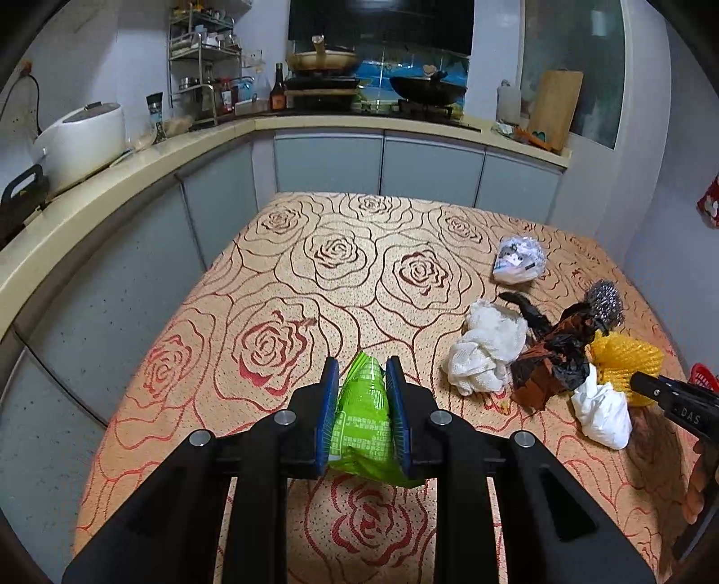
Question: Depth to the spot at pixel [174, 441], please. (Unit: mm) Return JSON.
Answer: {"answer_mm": 139}

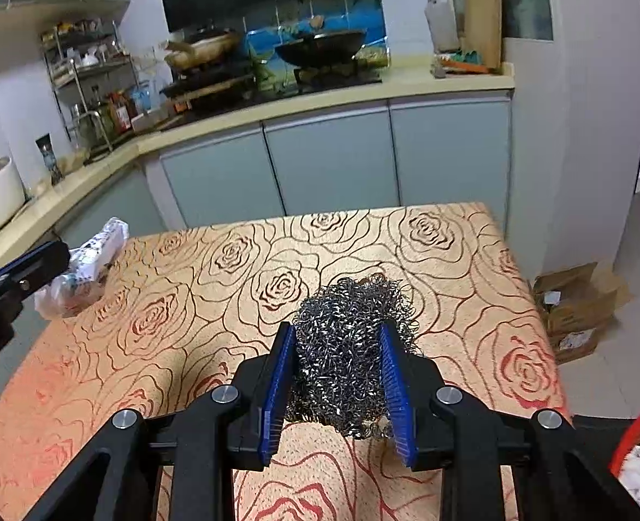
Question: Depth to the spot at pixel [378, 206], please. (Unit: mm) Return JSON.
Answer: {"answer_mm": 1040}

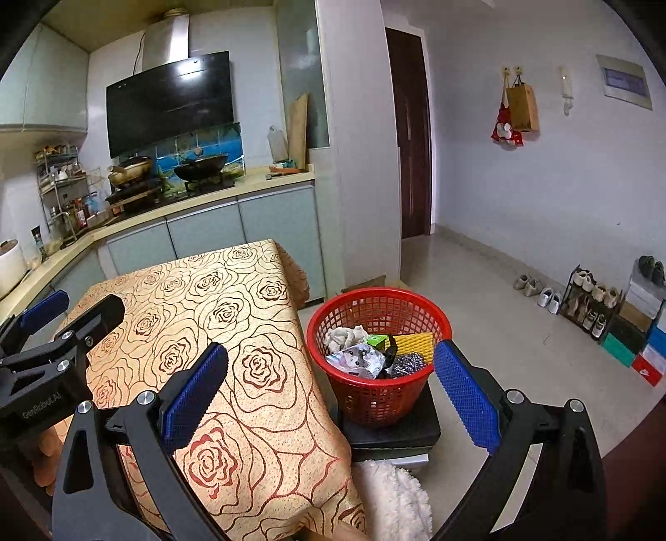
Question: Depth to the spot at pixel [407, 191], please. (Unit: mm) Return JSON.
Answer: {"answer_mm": 2187}

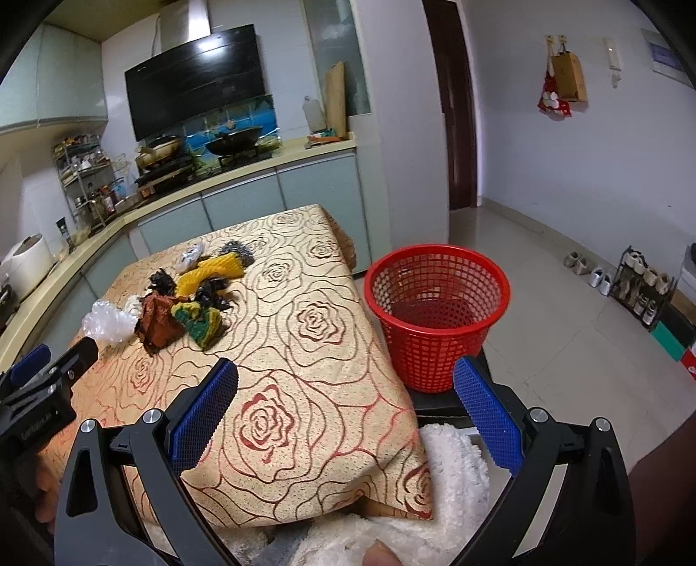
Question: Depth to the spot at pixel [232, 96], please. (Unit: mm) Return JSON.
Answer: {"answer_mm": 1172}

